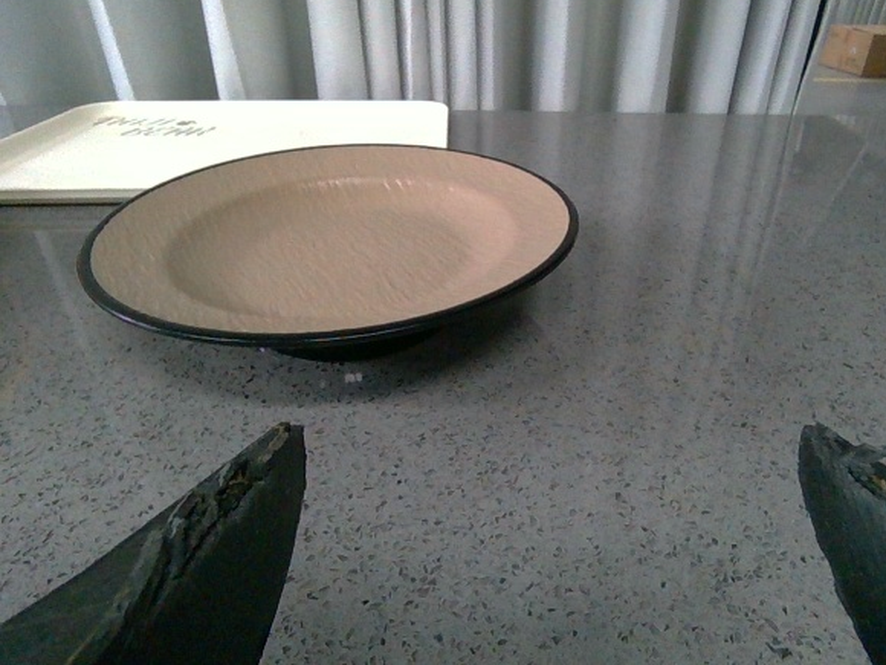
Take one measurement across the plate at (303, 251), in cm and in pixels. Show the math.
True size ~ 20.6 cm
Edge pixels: (78, 270), (576, 228)
Size in the image = sqrt((576 - 78)**2 + (270 - 228)**2) = 500 px
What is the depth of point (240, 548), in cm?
7.9
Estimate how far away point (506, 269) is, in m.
0.260
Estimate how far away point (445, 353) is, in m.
0.274
